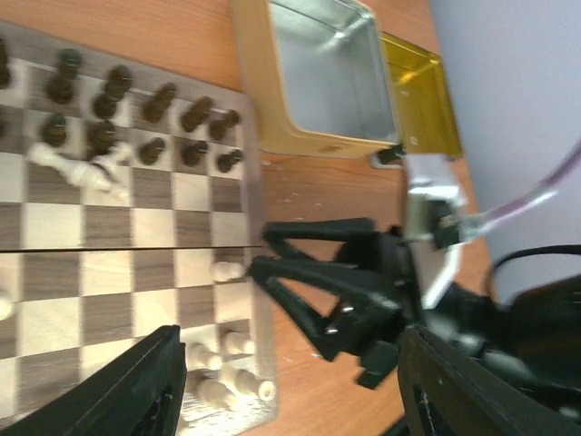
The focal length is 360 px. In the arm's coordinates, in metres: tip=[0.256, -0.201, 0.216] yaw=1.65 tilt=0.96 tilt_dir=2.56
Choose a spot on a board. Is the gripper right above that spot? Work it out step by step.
Board: pixel (100, 270)
Spot straight below the gripper: (111, 330)
Error right in the picture ≈ -0.012 m
Error up in the picture ≈ 0.037 m
Picture right, in the arm's axes = (cos(yaw), sin(yaw)) = (cos(1.65), sin(1.65)) = (-0.079, 0.997)
Picture up, in the arm's axes = (-sin(yaw), cos(yaw)) = (-0.997, -0.079)
Move = error right * picture right + error up * picture up = -0.012 * (-0.079, 0.997) + 0.037 * (-0.997, -0.079) = (-0.036, -0.015) m
Goal = tip + move = (0.256, -0.201) + (-0.036, -0.015) = (0.220, -0.216) m
Distance to move = sqrt((-0.036)^2 + (-0.015)^2) = 0.039 m
Lined up (within 0.02 m)? 0.039 >= 0.02, so no
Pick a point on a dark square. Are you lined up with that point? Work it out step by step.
Dark square: pixel (105, 312)
Spot straight below the gripper: (111, 330)
Error right in the picture ≈ -0.005 m
Error up in the picture ≈ 0.010 m
Picture right, in the arm's axes = (cos(yaw), sin(yaw)) = (cos(1.65), sin(1.65)) = (-0.079, 0.997)
Picture up, in the arm's axes = (-sin(yaw), cos(yaw)) = (-0.997, -0.079)
Move = error right * picture right + error up * picture up = -0.005 * (-0.079, 0.997) + 0.010 * (-0.997, -0.079) = (-0.010, -0.006) m
Goal = tip + move = (0.256, -0.201) + (-0.010, -0.006) = (0.246, -0.207) m
Distance to move = sqrt((-0.010)^2 + (-0.006)^2) = 0.012 m
Lined up (within 0.02 m)? 0.012 < 0.02, so yes
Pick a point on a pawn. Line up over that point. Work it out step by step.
Pawn: pixel (227, 161)
Spot straight below the gripper: (111, 330)
Error right in the picture ≈ 0.067 m
Error up in the picture ≈ 0.130 m
Picture right, in the arm's axes = (cos(yaw), sin(yaw)) = (cos(1.65), sin(1.65)) = (-0.079, 0.997)
Picture up, in the arm's axes = (-sin(yaw), cos(yaw)) = (-0.997, -0.079)
Move = error right * picture right + error up * picture up = 0.067 * (-0.079, 0.997) + 0.130 * (-0.997, -0.079) = (-0.135, 0.057) m
Goal = tip + move = (0.256, -0.201) + (-0.135, 0.057) = (0.121, -0.144) m
Distance to move = sqrt((-0.135)^2 + 0.057^2) = 0.147 m
Lined up to begin with (within 0.02 m)? 0.147 >= 0.02, so no
